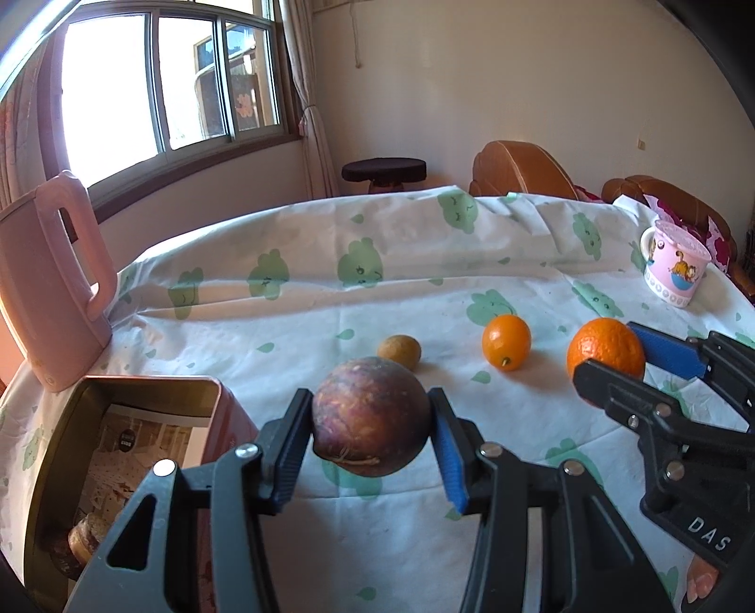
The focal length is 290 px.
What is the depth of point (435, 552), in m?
0.099
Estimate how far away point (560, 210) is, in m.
0.284
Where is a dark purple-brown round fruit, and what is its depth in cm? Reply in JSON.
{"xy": [371, 415], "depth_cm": 9.0}
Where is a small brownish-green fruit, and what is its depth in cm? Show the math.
Location: (399, 352)
Endpoints: (382, 341), (420, 358)
Apparent size = √((420 − 382)² + (358 − 341)²) = 42 px
True size ≈ 2.7 cm
Depth = focal length × true size / apparent size = 290 × 2.7 / 42 = 18.6 cm
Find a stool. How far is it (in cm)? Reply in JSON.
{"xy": [383, 170], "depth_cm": 169.3}
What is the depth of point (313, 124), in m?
1.741
